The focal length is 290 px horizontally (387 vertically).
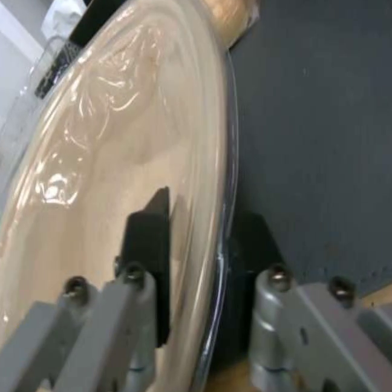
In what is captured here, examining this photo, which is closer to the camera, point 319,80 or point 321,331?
point 321,331

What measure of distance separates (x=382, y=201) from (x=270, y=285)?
0.231ft

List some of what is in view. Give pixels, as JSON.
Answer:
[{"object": "lid", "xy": [117, 162]}]

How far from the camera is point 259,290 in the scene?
90 mm

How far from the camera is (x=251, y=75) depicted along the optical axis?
237mm

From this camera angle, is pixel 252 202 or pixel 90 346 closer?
pixel 90 346

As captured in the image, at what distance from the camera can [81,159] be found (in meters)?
0.198

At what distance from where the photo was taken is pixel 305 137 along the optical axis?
173mm

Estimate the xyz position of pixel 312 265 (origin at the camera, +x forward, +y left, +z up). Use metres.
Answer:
(0.137, -0.052, -0.024)

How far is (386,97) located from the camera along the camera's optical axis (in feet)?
0.493

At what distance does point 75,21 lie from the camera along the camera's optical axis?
58.5cm

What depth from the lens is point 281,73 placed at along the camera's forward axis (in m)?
0.213

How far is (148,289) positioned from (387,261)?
9.3 centimetres

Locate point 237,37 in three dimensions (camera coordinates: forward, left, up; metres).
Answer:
(0.262, -0.035, 0.104)

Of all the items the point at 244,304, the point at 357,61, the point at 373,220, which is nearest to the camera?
the point at 244,304

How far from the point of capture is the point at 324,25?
8.05 inches

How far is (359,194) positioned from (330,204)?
0.012m

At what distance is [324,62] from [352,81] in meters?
0.026
